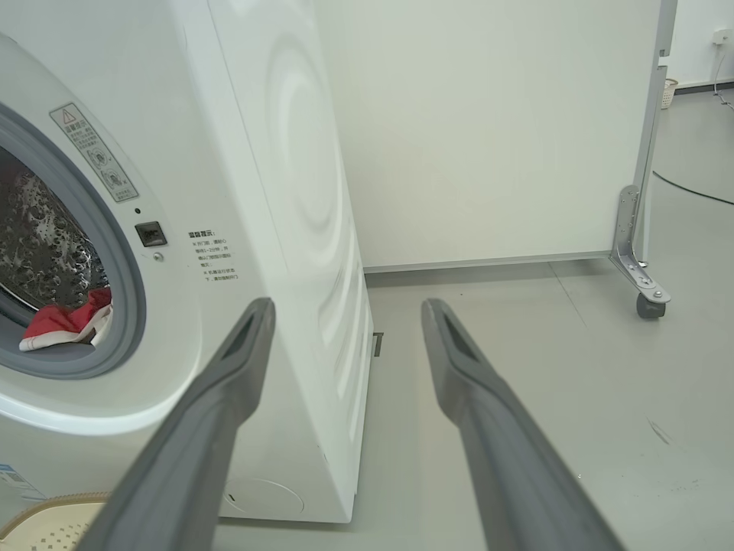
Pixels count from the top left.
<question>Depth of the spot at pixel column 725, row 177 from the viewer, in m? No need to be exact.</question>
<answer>Approximately 1.41m.</answer>
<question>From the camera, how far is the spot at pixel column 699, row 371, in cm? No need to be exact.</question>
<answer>About 70cm.</answer>
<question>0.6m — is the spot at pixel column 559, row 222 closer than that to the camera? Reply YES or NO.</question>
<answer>NO</answer>
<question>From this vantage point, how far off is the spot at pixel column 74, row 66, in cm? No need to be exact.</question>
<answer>Estimated at 23cm.</answer>
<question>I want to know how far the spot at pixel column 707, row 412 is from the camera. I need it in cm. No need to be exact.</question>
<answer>It's about 62cm away.</answer>
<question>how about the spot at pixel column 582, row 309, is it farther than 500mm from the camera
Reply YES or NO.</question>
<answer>YES</answer>
